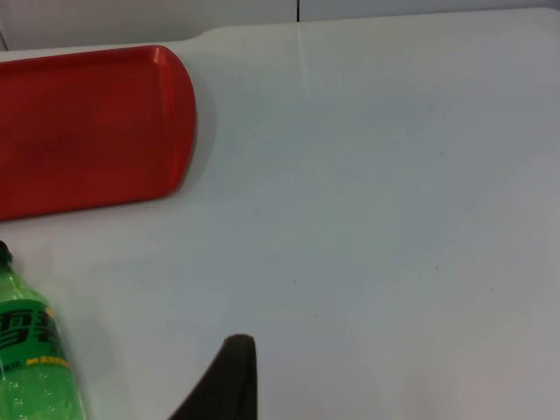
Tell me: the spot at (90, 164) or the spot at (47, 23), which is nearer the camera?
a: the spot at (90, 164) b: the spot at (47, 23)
a: the spot at (90, 164)
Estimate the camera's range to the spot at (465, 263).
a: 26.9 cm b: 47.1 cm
b: 47.1 cm
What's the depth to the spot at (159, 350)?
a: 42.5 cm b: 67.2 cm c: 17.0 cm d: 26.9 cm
a: 42.5 cm
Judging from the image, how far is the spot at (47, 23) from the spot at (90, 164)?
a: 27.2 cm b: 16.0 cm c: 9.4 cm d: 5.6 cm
a: 27.2 cm
